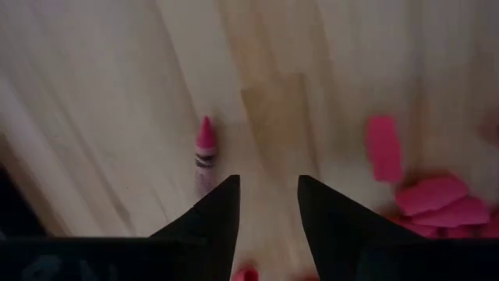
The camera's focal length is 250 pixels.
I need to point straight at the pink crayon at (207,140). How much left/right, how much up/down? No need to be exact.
Needs 30 millimeters to the left and 18 millimeters up to point at the pink crayon at (207,140).
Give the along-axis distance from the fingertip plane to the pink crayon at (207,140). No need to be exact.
Still 10 millimeters.
